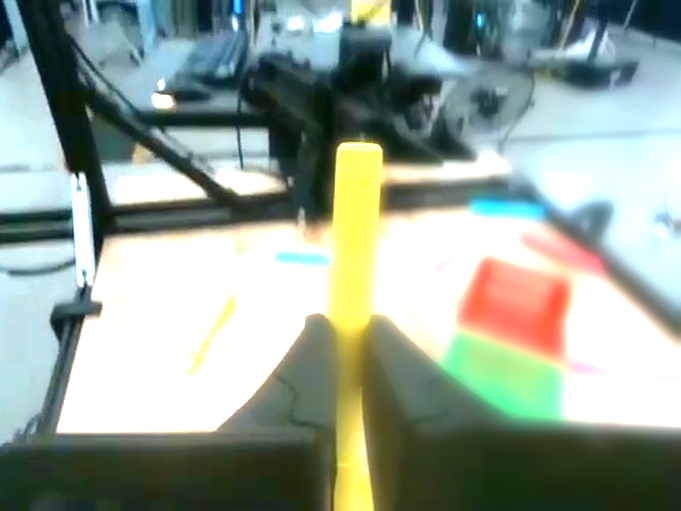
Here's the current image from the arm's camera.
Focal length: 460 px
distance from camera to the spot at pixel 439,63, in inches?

40.6 inches.

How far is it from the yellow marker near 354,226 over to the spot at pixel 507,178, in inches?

33.8 inches.

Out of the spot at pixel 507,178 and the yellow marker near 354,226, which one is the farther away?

The spot at pixel 507,178.

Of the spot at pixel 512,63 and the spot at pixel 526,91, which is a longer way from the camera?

The spot at pixel 512,63.

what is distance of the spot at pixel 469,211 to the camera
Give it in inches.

32.3 inches.

